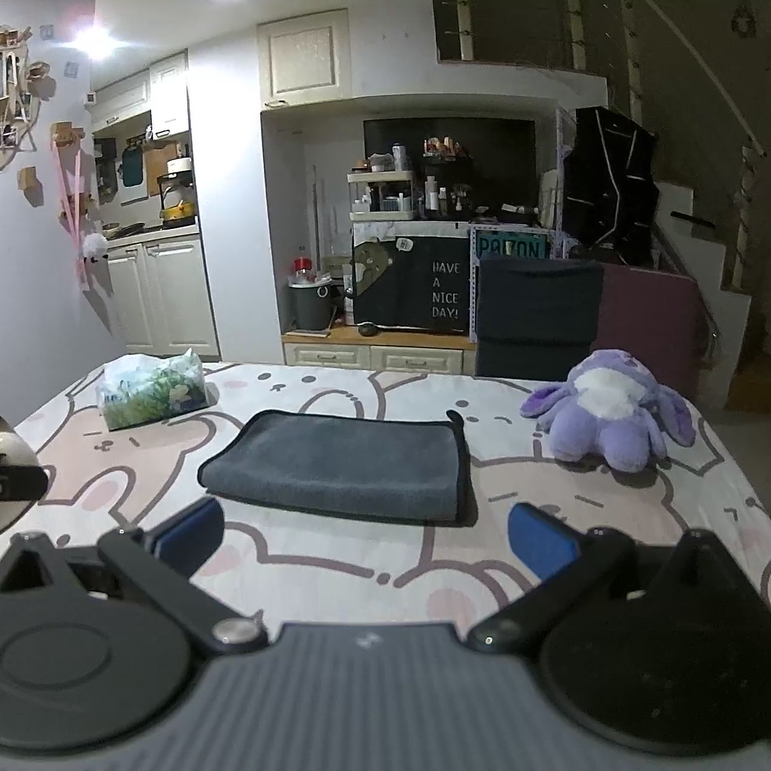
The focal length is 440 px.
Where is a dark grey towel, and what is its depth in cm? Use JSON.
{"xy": [319, 464], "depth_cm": 51.0}
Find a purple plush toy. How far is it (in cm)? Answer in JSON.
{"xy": [612, 410], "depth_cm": 47.2}
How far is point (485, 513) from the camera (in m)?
0.437
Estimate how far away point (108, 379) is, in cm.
61.2
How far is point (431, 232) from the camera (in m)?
2.022
